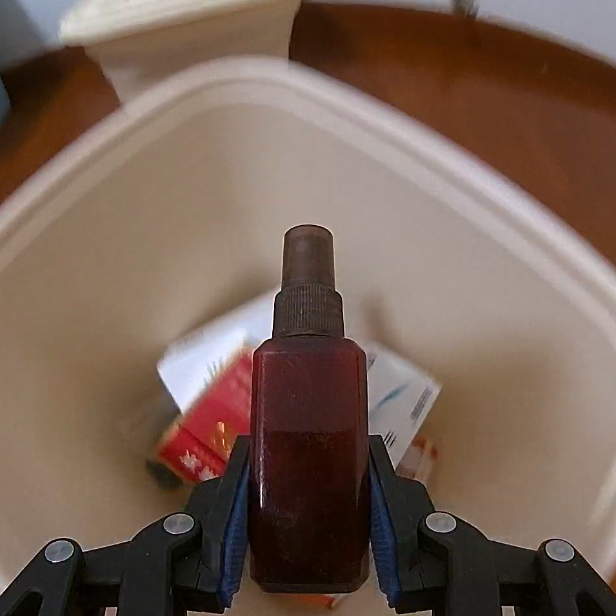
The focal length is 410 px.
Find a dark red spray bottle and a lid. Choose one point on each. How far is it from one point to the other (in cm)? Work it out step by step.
Dark red spray bottle: pixel (308, 422), depth: about 9.8 cm
Lid: pixel (197, 2), depth: about 34.0 cm
Gap in the image plane: about 44.6 cm
Depth gap = 34.0 - 9.8 = 24.2 cm
Distance = sqrt(gap in the image plane^2 + depth gap^2) = sqrt(44.6^2 + 24.2^2) = 50.7 cm
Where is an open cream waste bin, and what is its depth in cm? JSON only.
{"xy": [53, 292], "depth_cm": 19.4}
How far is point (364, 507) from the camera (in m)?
0.10
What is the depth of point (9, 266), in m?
0.16
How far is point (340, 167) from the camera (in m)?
0.20
